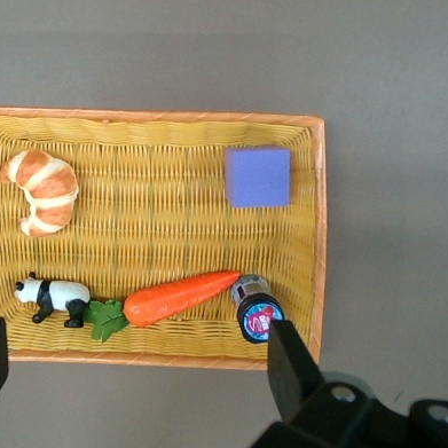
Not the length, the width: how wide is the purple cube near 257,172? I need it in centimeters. 6.8cm.
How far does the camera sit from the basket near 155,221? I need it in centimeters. 53.9cm.
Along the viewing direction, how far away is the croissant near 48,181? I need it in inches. 19.1in.
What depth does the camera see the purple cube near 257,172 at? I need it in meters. 0.468m.
